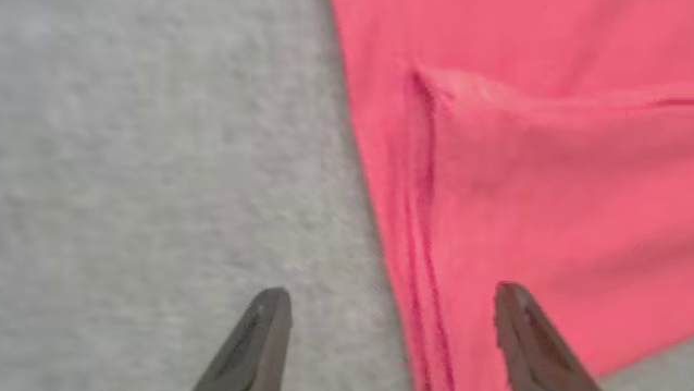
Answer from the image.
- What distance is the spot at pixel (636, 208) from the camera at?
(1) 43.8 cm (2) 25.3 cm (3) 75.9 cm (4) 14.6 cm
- (4) 14.6 cm
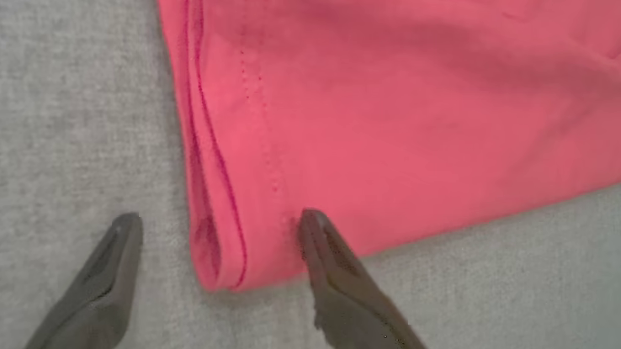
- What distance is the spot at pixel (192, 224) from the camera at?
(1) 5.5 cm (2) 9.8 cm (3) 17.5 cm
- (2) 9.8 cm
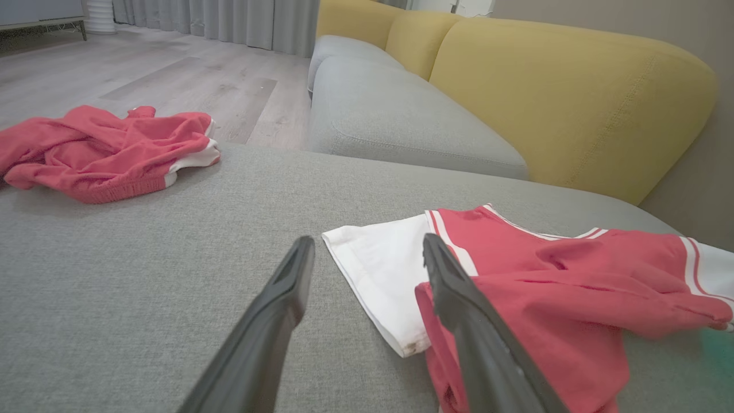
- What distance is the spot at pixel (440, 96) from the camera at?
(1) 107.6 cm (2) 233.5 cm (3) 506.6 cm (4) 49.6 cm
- (1) 107.6 cm
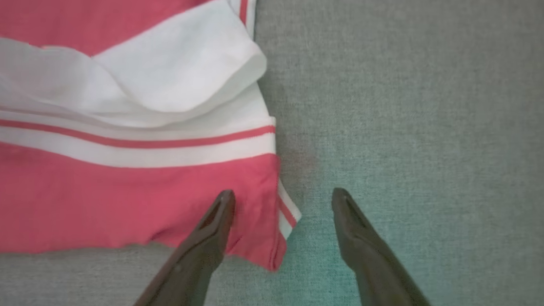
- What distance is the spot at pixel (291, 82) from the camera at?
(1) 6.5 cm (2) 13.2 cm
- (2) 13.2 cm
